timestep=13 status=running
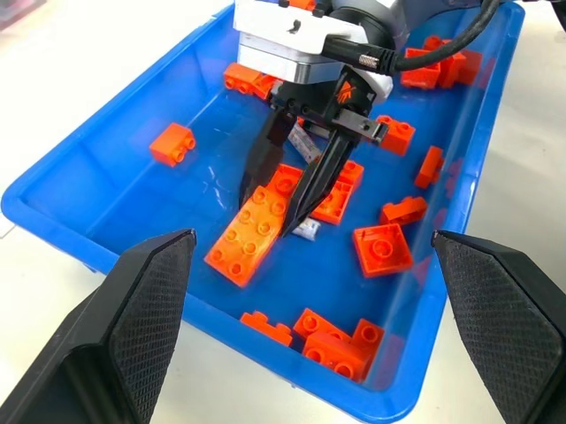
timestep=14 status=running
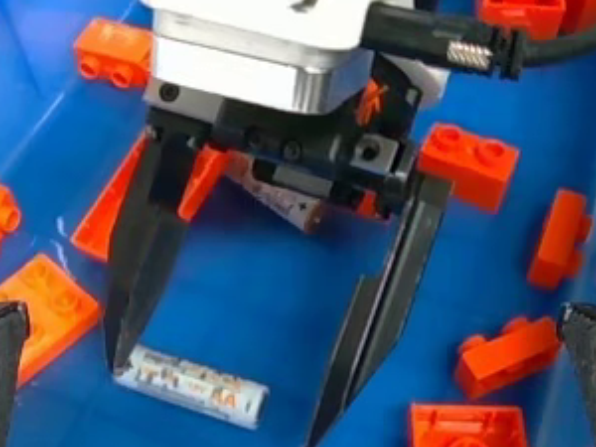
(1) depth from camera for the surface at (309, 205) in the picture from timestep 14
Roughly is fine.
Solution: 10 inches
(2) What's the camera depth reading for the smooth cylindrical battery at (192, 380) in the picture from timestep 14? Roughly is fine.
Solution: 9 inches
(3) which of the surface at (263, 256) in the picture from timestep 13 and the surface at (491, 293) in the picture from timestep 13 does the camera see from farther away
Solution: The surface at (263, 256) in the picture from timestep 13
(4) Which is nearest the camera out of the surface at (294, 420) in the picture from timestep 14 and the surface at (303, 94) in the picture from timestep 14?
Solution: The surface at (303, 94) in the picture from timestep 14
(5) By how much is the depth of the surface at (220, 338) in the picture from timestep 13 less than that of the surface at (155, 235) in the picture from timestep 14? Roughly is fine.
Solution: 3 inches
